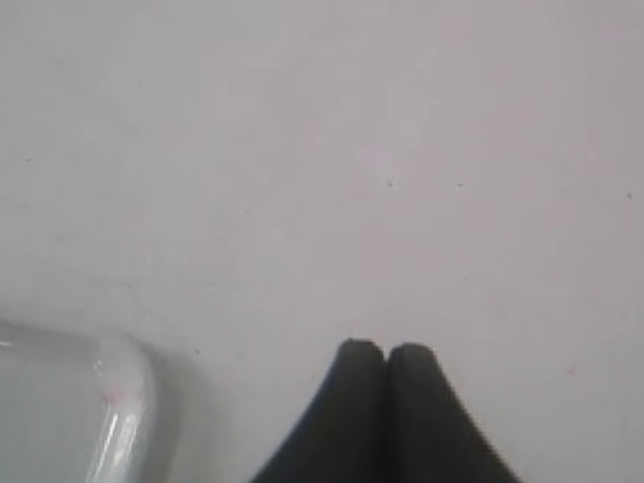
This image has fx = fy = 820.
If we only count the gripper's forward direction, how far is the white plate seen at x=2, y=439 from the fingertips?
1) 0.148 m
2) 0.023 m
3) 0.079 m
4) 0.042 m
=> 1
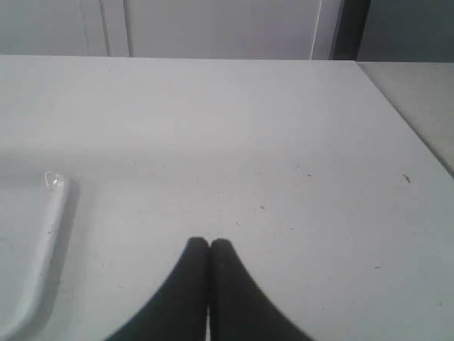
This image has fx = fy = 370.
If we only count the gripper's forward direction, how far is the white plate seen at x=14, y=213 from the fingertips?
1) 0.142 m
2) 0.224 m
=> 2
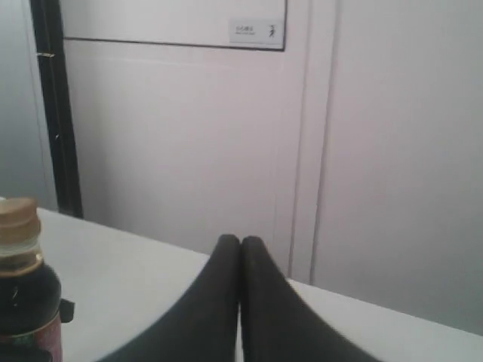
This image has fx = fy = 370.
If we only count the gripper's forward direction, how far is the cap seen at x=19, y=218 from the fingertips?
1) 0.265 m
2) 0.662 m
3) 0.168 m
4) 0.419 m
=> 3
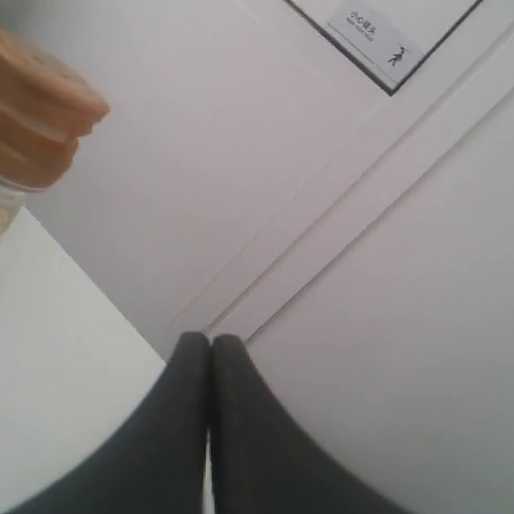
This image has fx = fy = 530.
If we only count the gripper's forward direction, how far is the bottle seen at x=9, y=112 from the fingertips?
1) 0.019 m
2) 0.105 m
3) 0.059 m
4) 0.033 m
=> 4
